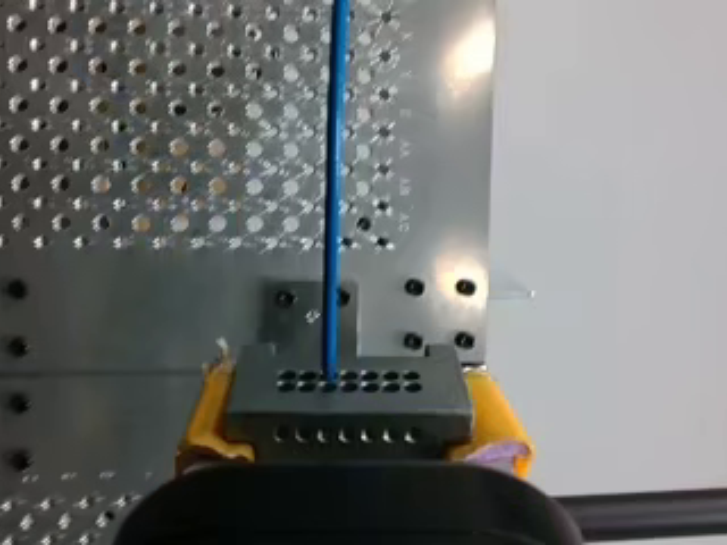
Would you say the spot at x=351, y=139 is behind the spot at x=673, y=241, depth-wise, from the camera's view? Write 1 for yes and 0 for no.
0
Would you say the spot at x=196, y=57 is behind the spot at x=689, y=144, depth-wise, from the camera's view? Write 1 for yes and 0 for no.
0
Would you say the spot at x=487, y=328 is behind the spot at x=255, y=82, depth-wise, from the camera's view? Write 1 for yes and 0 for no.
1
